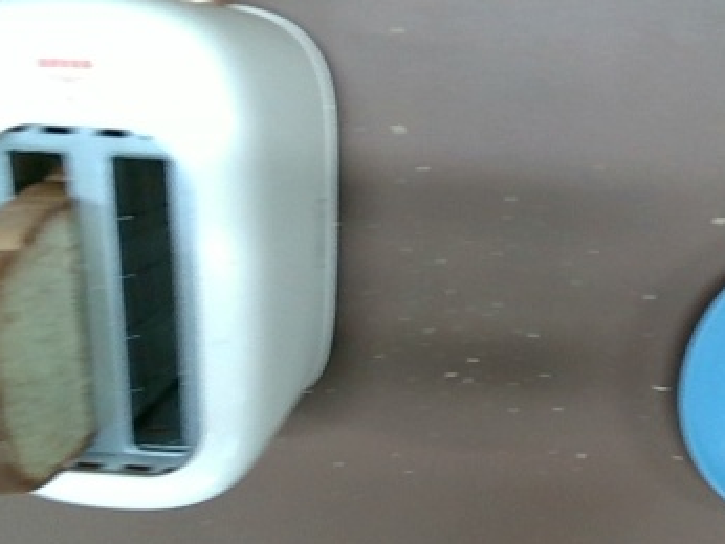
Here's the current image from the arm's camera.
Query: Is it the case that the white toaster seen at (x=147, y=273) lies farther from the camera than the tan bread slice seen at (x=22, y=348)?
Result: Yes.
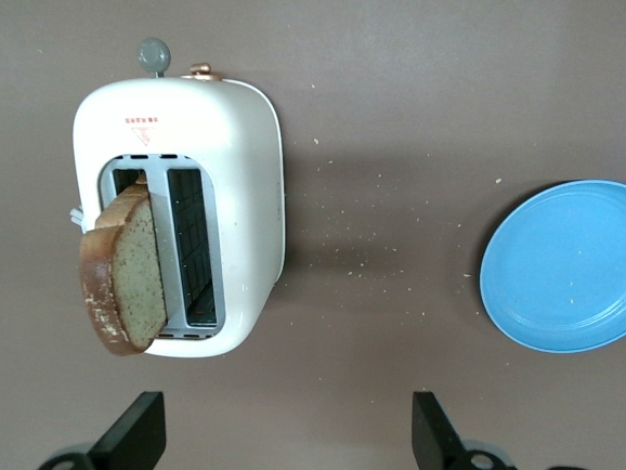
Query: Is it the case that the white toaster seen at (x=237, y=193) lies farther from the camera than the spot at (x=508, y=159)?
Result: No.
